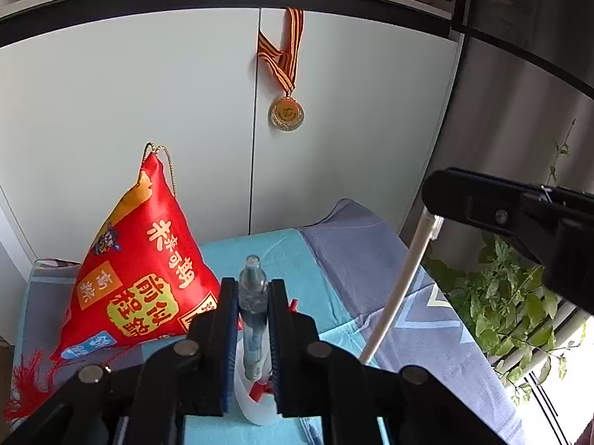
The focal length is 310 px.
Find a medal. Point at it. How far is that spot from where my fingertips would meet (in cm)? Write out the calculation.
Where the fingertips would meet: at (256, 290), depth ≈ 13.1 cm
Medal: at (284, 111), depth ≈ 55.1 cm
Forward = object depth − fingertip depth = 55.1 − 13.1 = 42.0 cm
Right of the fingertips ≈ 5.1 cm
Down from the fingertips ≈ -21.6 cm
Total distance = √(forward² + right² + down²) = √(42.0² + 5.1² + (-21.6)²) = 47.5 cm
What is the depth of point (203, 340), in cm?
8.4
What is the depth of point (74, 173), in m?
0.500
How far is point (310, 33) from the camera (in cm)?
48.0
